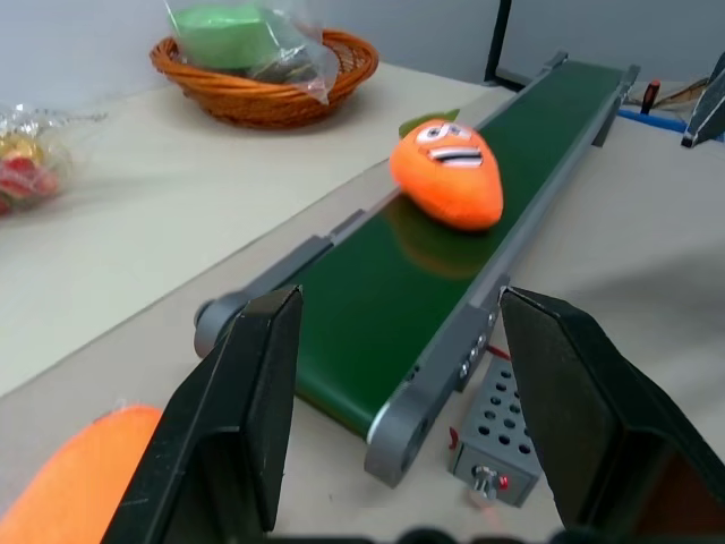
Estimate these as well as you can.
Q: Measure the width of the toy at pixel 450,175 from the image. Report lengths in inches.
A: 2
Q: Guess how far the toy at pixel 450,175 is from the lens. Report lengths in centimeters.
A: 26
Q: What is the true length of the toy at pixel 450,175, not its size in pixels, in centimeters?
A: 8
